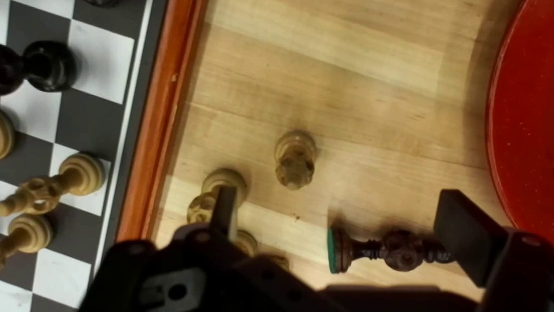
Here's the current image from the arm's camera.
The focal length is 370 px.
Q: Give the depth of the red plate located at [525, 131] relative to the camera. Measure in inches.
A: 8.2 inches, roughly.
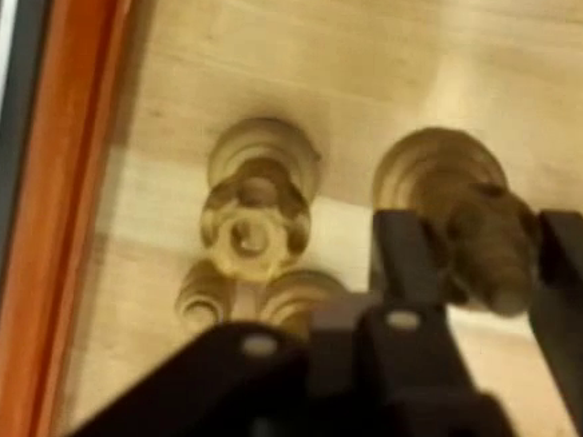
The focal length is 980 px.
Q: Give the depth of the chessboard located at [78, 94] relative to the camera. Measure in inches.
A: 9.8 inches, roughly.
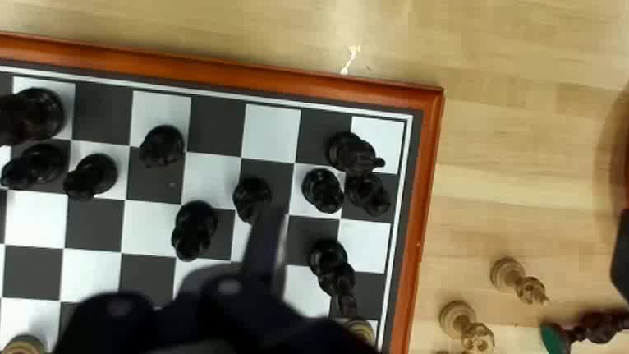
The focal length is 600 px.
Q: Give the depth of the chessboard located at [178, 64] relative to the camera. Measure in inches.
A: 17.1 inches, roughly.
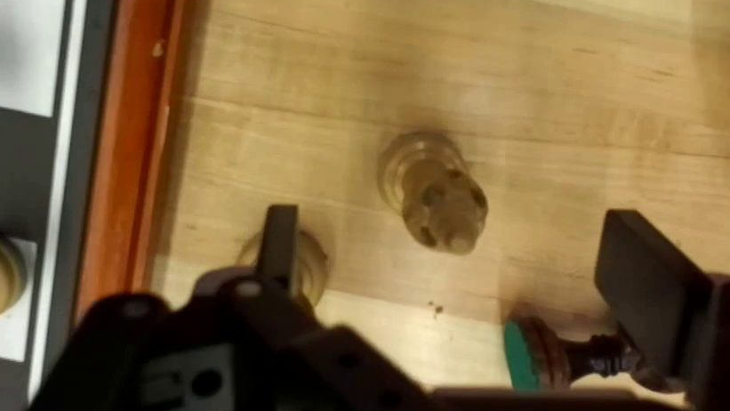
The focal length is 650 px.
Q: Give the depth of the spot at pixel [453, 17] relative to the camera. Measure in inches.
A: 7.8 inches, roughly.
